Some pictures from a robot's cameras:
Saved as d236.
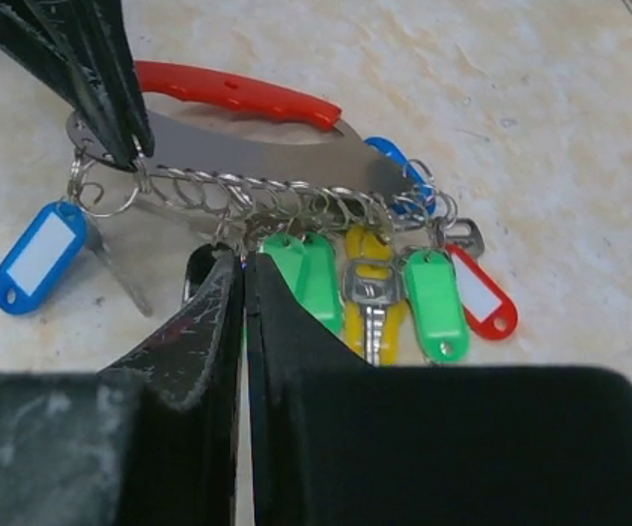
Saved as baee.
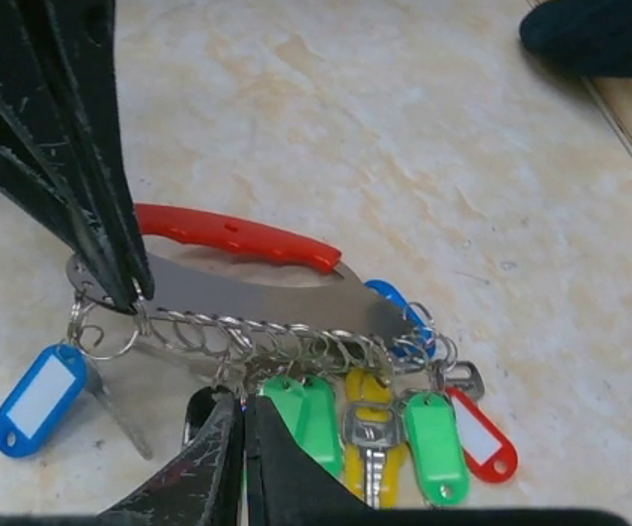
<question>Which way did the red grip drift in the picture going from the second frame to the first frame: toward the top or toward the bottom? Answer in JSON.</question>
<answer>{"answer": "toward the top"}</answer>
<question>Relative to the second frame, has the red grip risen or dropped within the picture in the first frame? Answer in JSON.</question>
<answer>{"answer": "risen"}</answer>
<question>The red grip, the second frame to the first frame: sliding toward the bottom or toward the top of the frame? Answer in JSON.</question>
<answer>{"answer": "toward the top"}</answer>
